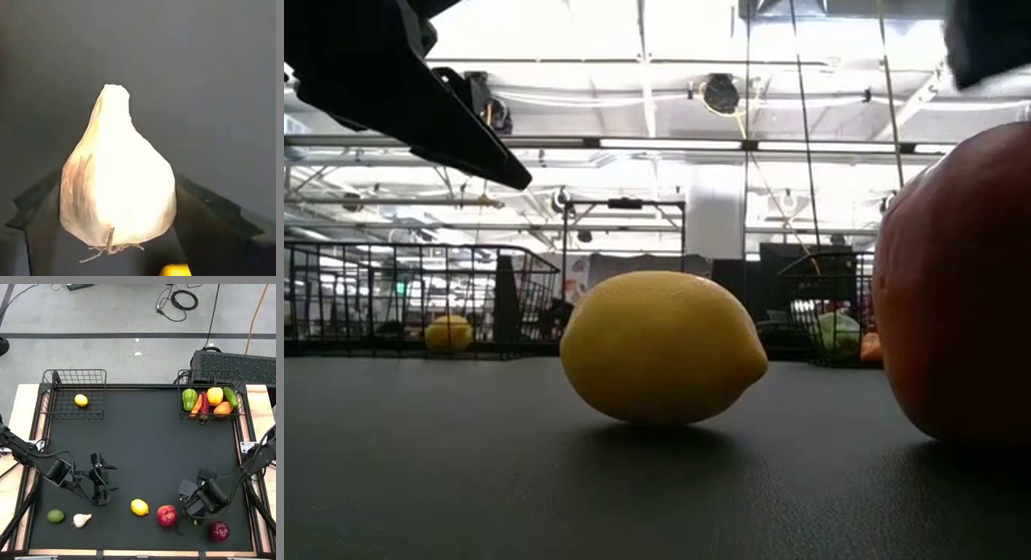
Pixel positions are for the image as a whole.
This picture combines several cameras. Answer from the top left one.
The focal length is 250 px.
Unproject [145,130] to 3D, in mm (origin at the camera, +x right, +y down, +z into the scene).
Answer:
(4, -5, 166)

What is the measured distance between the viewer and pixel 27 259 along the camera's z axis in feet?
0.18

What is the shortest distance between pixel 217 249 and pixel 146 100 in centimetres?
10.5

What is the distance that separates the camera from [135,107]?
161 millimetres

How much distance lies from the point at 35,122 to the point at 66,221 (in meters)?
0.08

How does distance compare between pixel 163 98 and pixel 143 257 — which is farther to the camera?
pixel 143 257

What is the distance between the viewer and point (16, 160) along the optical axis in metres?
0.15

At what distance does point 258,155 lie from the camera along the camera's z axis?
18.7 cm

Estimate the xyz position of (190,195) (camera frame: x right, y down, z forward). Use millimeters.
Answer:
(17, 19, 88)

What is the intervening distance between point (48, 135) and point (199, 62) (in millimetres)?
106

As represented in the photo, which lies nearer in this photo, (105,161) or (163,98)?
(105,161)

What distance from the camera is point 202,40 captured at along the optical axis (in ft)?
0.53

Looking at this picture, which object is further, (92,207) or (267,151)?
(267,151)

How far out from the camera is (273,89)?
0.18m

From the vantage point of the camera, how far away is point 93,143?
0.10m

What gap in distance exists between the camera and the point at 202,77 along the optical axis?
0.17 metres

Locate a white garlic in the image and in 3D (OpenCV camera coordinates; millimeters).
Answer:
[114, 184], at (-8, 16, 87)

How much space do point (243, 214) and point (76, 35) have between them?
127mm
